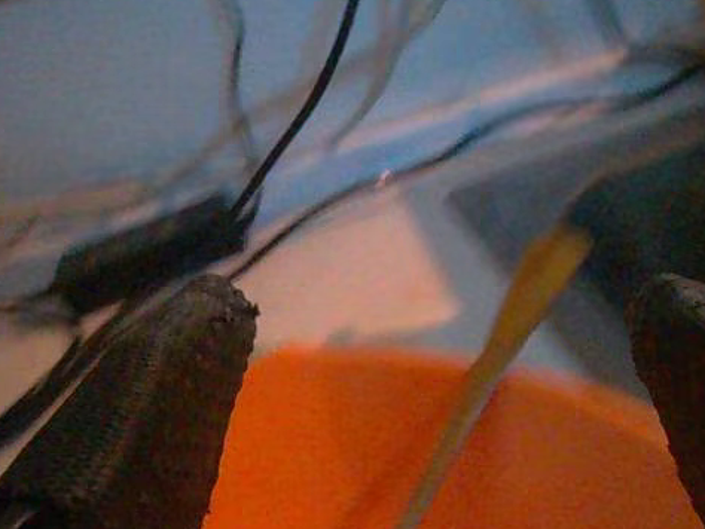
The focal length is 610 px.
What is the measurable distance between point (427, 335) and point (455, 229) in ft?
0.333

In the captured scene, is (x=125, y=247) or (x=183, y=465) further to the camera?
(x=125, y=247)

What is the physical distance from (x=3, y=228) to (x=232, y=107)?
180mm

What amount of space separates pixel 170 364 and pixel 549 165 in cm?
41.0

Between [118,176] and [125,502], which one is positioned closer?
[125,502]

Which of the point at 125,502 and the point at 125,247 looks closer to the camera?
the point at 125,502

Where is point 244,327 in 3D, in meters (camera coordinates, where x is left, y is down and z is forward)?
(0.017, 0.010, 0.096)

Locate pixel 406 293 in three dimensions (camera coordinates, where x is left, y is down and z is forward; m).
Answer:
(-0.032, 0.018, 0.359)

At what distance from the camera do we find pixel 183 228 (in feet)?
1.410

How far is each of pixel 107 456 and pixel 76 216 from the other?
1.354 ft

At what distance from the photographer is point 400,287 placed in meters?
0.366

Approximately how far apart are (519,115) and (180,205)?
0.869 feet

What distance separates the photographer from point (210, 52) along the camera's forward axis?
1.300 feet

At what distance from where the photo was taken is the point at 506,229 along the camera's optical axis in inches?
15.20

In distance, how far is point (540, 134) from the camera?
465 mm

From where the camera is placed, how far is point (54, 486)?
2.31 inches

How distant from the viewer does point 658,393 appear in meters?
0.091

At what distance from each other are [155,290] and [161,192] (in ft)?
0.236

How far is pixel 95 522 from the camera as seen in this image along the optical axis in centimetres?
6.0

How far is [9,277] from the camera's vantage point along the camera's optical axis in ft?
1.457

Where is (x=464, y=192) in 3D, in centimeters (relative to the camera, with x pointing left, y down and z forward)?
(-8.1, -5.2, 43.4)
